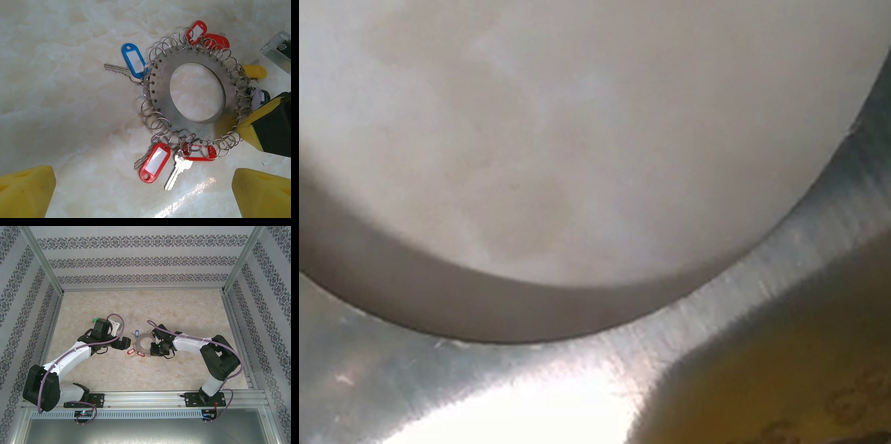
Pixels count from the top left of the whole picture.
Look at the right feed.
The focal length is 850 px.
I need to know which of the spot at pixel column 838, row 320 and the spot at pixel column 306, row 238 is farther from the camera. the spot at pixel column 306, row 238
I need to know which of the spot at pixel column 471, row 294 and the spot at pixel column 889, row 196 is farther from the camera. the spot at pixel column 471, row 294
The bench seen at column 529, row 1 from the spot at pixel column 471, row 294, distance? roughly 0.034 m
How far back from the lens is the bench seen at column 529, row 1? roughly 0.090 m
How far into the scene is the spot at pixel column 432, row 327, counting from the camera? roughly 0.100 m
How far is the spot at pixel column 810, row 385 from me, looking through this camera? roughly 0.080 m
